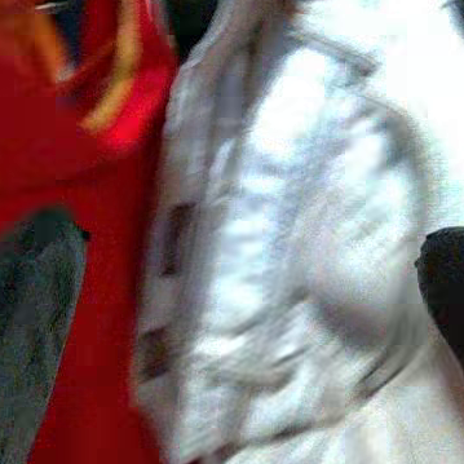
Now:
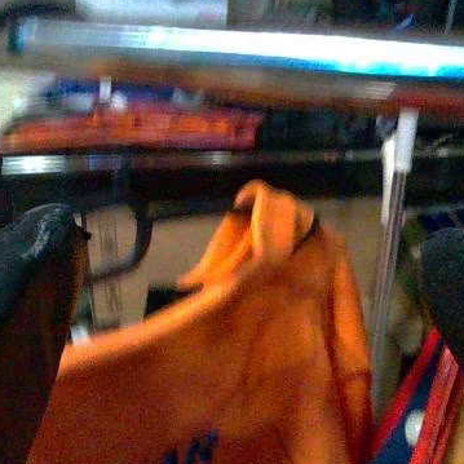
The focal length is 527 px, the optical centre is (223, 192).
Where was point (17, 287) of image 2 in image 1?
on the gripper
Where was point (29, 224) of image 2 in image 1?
on the gripper
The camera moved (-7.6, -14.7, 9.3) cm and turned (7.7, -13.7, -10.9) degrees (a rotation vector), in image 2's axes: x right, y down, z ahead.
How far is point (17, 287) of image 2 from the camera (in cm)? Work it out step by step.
Match in image 1: it moves with the camera, so can't triangulate
Estimated depth: about 7.1 cm
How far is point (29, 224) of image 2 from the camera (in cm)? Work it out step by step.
Match in image 1: it moves with the camera, so can't triangulate
Estimated depth: about 8.6 cm
